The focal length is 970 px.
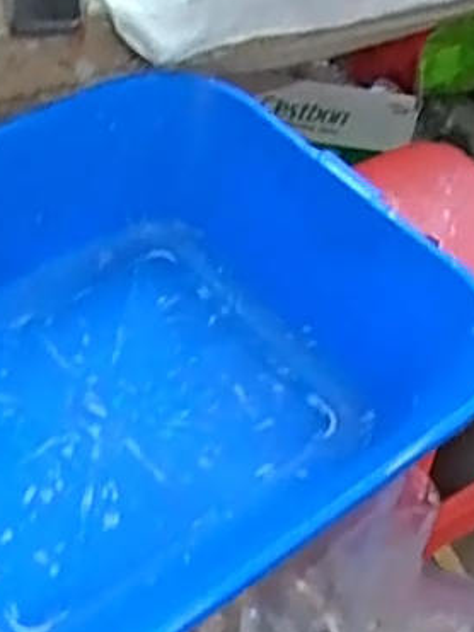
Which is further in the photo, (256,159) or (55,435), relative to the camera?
(256,159)

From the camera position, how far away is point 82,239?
1054mm

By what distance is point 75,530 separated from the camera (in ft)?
2.88

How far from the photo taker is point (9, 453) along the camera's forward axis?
3.001 ft

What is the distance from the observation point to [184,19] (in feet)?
3.25

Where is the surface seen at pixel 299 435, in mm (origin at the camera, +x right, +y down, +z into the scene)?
(59, 116, 969)

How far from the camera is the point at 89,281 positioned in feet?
3.45

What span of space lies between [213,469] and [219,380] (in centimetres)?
10.4

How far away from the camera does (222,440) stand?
0.95m

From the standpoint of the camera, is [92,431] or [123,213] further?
[123,213]

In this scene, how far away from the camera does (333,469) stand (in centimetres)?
93.7

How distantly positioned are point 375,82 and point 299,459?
1018 millimetres

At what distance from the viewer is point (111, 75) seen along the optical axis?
1.02 metres

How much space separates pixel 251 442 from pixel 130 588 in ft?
0.64

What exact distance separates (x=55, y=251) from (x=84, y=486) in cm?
27.3

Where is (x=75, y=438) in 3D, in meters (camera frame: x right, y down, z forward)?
(-0.156, 0.118, 0.930)

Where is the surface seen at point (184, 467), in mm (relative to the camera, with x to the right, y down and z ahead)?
(-50, 143, 928)

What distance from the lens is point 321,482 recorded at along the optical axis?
924 millimetres

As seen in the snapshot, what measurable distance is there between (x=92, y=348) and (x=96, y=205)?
164 mm

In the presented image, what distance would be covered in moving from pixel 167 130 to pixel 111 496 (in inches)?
15.70

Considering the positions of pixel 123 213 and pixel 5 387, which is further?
pixel 123 213
